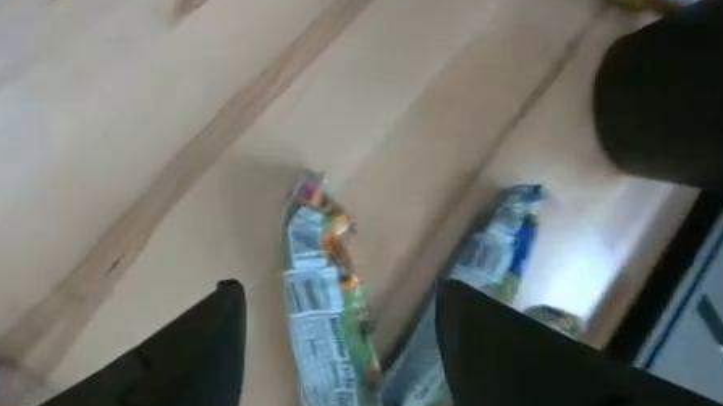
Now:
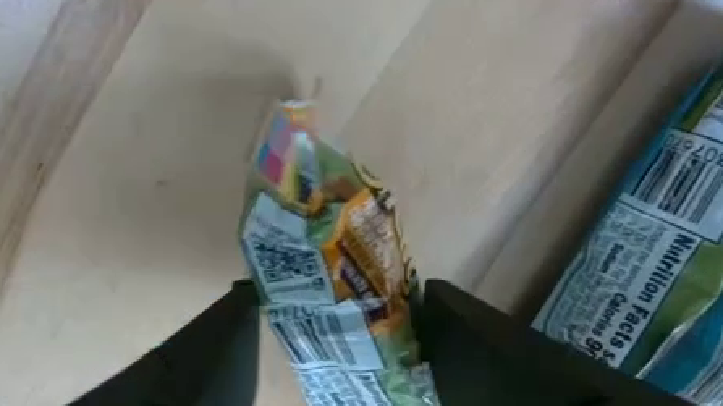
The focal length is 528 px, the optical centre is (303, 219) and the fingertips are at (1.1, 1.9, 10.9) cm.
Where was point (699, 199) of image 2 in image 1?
[491, 264]
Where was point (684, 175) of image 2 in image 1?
[483, 252]
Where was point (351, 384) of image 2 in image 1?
[324, 328]
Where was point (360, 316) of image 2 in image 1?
[337, 278]
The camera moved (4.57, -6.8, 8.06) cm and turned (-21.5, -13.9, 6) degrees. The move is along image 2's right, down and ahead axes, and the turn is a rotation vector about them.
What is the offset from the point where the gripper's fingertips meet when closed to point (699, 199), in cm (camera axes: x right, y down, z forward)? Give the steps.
Same point in image 1: (491, 264)
Lens distortion: small
With the camera's turn undone = (491, 264) rotated by (21.5, 13.9, -6) degrees = (661, 21)
Disparity in y = 21 - 199 = -178 px
Pixels from centre = 21 - 219 = -198 px
Depth = (focal length * move down - pixels from centre * move ahead) / disparity = (528 * (-6.8) - (-198) * 8.06) / (-178) = (-3590.4 - (-1595.88)) / (-178) = -1994.52 / (-178) = 11.2 cm
Right of the camera = (x - centre x) * depth / focal length = (699 - 303) * 11.2 / 528 = 8.4 cm
Down from the camera = (y - centre y) * depth / focal length = (199 - 219) * 11.2 / 528 = -0.4 cm
From the fingertips = (right, down, depth) - fingertips = (8.4, -0.4, 11.2) - (1.1, 1.9, 10.9) = (7.3, -2.3, 0.3) cm
Between the fingers? no
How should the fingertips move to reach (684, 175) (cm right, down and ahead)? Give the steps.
Same point in image 1: (483, 252)
Lens distortion: small
With the camera's turn undone = (483, 252) rotated by (21.5, 13.9, -6) degrees = (652, 7)
Disparity in y = 7 - 175 = -168 px
Pixels from centre = 7 - 219 = -212 px
Depth = (focal length * move down - pixels from centre * move ahead) / disparity = (528 * (-6.8) - (-212) * 8.06) / (-168) = (-3590.4 - (-1708.72)) / (-168) = -1881.68 / (-168) = 11.2 cm
Right of the camera = (x - centre x) * depth / focal length = (684 - 303) * 11.2 / 528 = 8.1 cm
Down from the camera = (y - centre y) * depth / focal length = (175 - 219) * 11.2 / 528 = -0.9 cm
From the fingertips = (right, down, depth) - fingertips = (8.1, -0.9, 11.2) - (1.1, 1.9, 10.9) = (7.0, -2.8, 0.3) cm
Between the fingers? no
